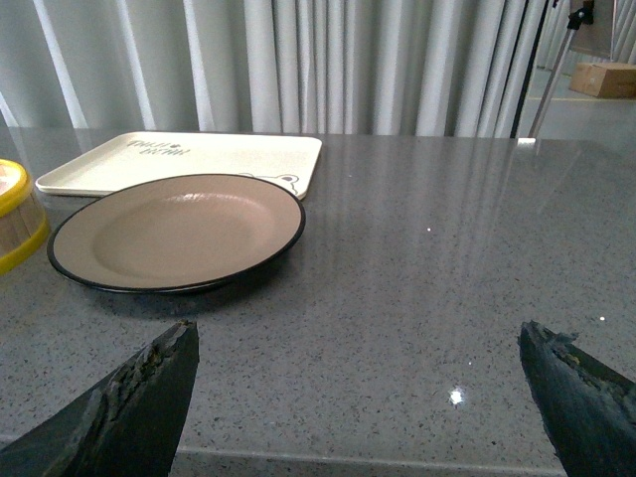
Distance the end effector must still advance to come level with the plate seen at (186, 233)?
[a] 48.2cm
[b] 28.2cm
[b] 28.2cm

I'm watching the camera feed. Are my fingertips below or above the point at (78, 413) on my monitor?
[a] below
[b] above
[b] above

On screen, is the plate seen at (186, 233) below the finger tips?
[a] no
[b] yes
[a] no

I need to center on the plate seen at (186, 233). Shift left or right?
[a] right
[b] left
[b] left

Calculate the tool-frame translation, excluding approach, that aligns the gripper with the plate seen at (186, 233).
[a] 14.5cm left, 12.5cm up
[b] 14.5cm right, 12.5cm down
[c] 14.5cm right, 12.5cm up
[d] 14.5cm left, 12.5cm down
[d] 14.5cm left, 12.5cm down

